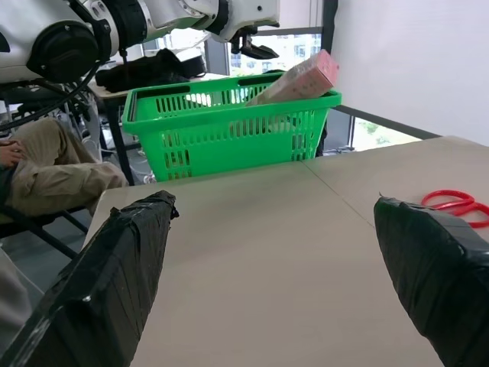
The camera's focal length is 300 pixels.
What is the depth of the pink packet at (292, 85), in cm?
55.0
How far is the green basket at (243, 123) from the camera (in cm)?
54.5
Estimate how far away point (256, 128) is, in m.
0.554
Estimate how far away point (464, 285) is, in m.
0.061
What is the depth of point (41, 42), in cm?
27.1
